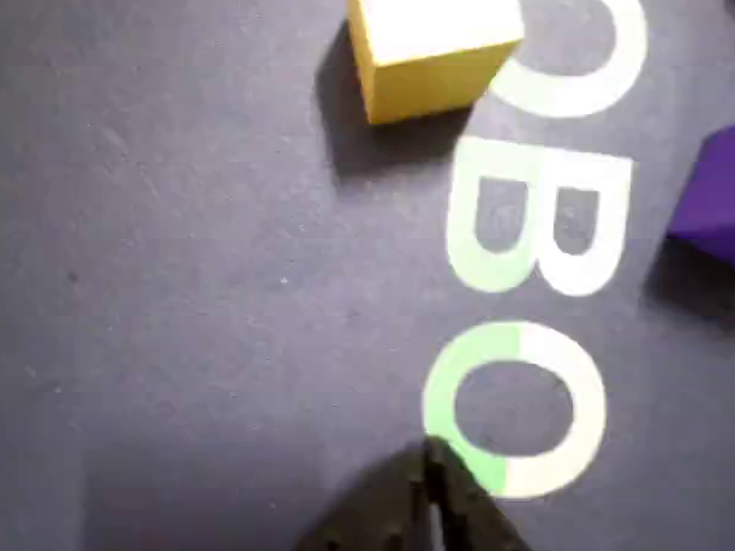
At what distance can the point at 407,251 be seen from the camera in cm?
10.6

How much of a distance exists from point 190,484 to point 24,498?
0.135 ft

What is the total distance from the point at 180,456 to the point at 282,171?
7.5 cm

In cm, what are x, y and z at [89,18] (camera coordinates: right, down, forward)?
(-6.7, -6.2, 10.0)

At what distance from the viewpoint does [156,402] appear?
0.337 feet

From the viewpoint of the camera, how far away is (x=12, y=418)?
0.100 metres

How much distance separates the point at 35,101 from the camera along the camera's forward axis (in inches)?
3.93

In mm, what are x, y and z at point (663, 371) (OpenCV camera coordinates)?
(79, 26, 111)

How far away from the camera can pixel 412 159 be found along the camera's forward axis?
106 millimetres

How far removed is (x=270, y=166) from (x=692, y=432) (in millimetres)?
132

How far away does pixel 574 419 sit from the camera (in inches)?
4.31

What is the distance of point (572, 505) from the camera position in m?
0.110

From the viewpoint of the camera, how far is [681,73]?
4.29 inches

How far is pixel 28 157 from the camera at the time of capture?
10.0cm

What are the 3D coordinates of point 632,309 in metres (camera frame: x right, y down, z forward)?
(0.070, 0.009, 0.110)

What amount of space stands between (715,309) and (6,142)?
0.185 meters

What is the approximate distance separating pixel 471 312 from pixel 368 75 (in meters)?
0.061

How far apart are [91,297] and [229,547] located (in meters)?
0.071
